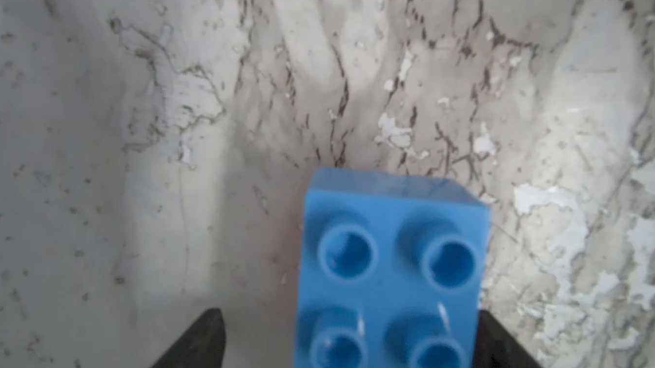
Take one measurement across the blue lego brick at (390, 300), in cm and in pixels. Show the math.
True span ≈ 3.8 cm
Opposite edges: (298, 294), (477, 307)
Span in the image = √((477 - 298)² + (307 - 294)²) = 179 px
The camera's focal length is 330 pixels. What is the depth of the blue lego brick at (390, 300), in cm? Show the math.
Depth = focal length × true span / span in the image = 330 × 3.8 / 179 = 7.0 cm
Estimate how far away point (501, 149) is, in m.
0.093
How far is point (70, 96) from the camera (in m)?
0.094
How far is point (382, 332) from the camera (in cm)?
7.0
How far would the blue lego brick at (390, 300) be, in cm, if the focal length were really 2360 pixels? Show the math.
Depth = focal length × true span / span in the image = 2360 × 3.8 / 179 = 50.1 cm
